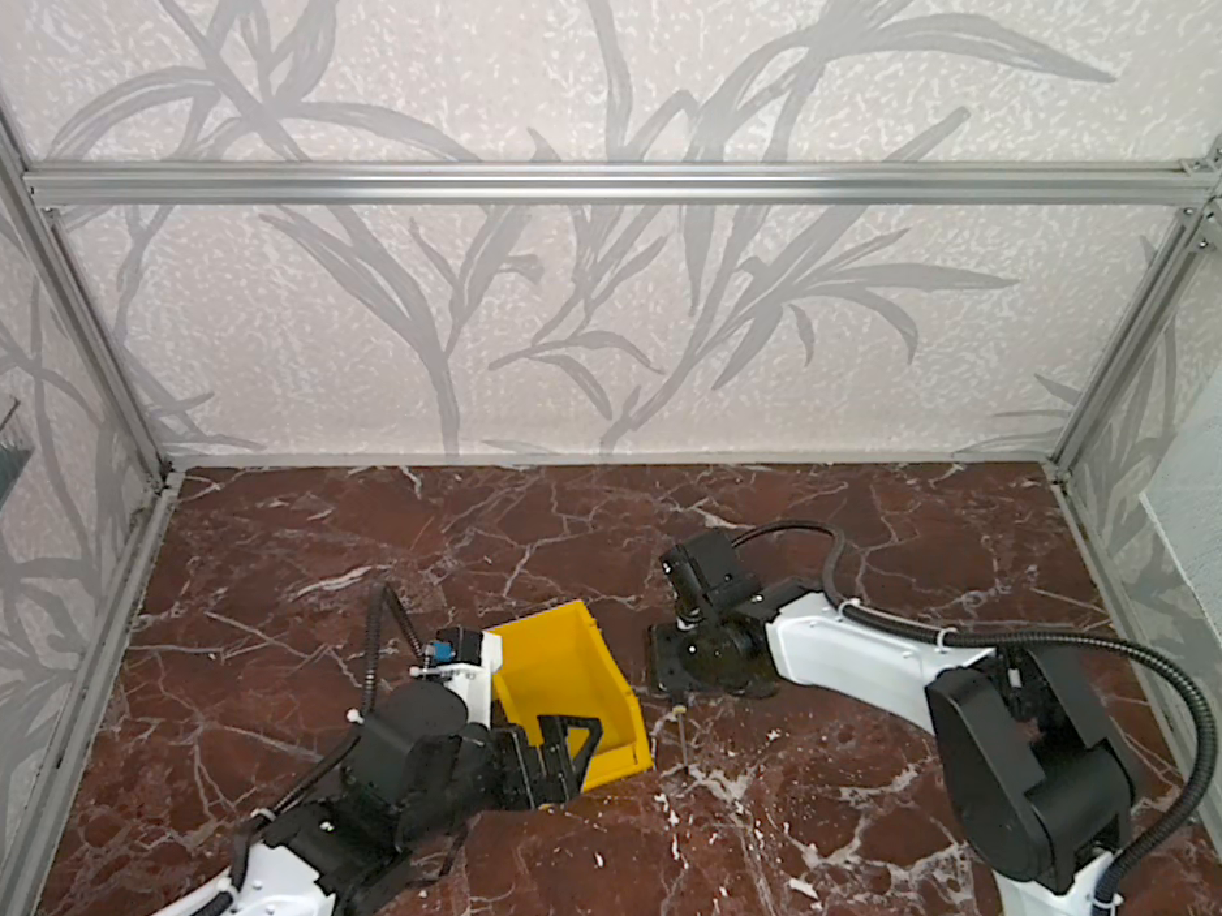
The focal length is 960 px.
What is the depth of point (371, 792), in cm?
63.9
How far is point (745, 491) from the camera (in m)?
1.210
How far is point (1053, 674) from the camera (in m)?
0.567
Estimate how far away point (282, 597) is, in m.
1.104
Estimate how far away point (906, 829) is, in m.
0.929
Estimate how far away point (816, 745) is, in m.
0.985
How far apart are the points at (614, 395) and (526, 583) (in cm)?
27.0
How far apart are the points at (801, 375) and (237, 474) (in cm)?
72.5
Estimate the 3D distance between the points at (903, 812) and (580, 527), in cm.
48.4
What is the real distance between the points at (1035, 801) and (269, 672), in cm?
77.4
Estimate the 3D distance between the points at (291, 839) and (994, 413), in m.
1.030
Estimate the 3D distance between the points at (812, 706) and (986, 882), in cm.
22.9
